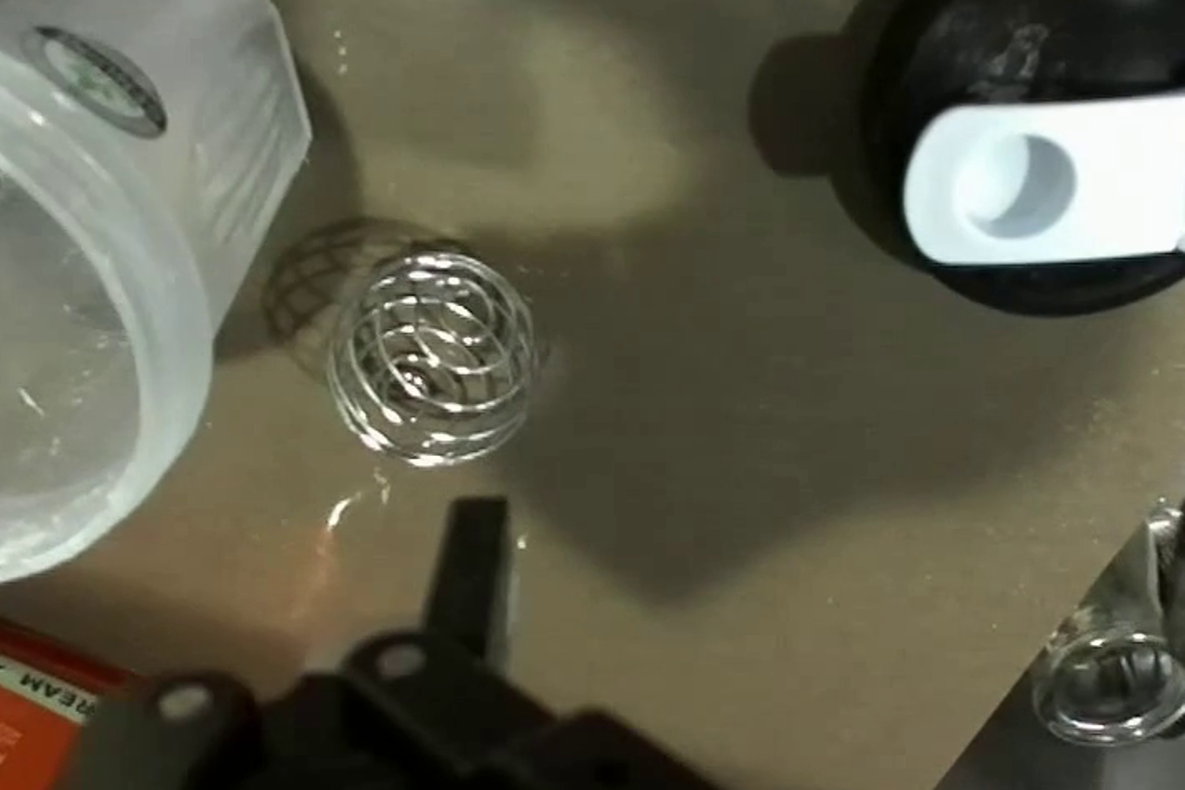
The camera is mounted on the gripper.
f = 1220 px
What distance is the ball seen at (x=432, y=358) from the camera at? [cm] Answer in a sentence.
The camera sees the ball seen at (x=432, y=358) at a depth of 33.2 cm.
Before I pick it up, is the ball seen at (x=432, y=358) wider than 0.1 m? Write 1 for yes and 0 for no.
0
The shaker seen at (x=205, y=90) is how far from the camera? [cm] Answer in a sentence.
In camera coordinates, the shaker seen at (x=205, y=90) has a depth of 22.7 cm.
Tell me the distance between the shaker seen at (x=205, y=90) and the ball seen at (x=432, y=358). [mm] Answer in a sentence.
Measured point to point, the shaker seen at (x=205, y=90) and the ball seen at (x=432, y=358) are 116 mm apart.
